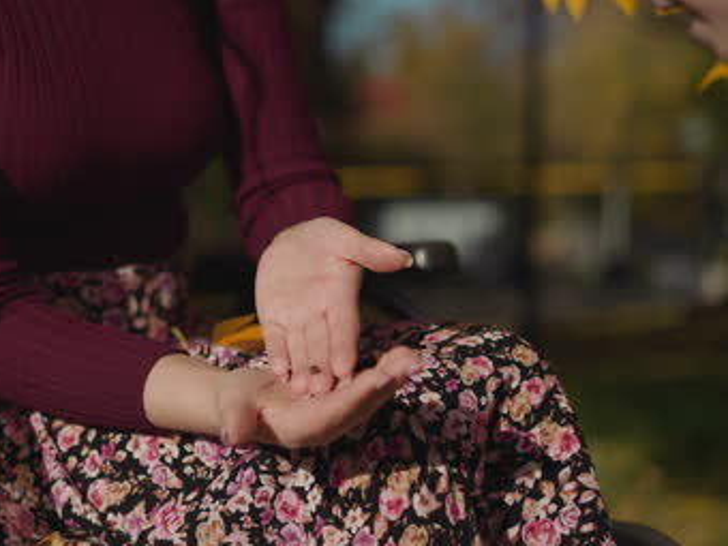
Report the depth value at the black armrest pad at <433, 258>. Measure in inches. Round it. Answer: 70 in.
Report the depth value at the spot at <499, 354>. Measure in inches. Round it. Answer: 56 in.
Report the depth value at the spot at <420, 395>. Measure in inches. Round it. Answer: 54 in.
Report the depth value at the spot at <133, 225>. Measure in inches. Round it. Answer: 67 in.
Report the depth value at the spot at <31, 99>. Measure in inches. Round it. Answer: 61 in.
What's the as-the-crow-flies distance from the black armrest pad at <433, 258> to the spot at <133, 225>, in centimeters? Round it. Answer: 31 cm.
